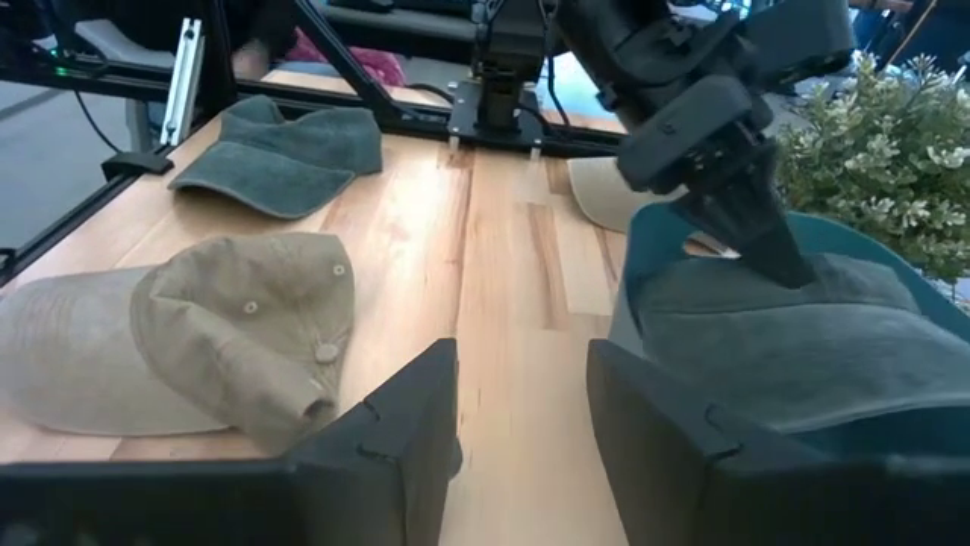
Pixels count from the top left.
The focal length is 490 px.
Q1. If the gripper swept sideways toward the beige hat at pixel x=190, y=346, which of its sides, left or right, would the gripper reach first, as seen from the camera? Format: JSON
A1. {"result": "right"}

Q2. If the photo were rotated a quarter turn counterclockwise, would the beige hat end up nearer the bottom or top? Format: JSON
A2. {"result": "bottom"}

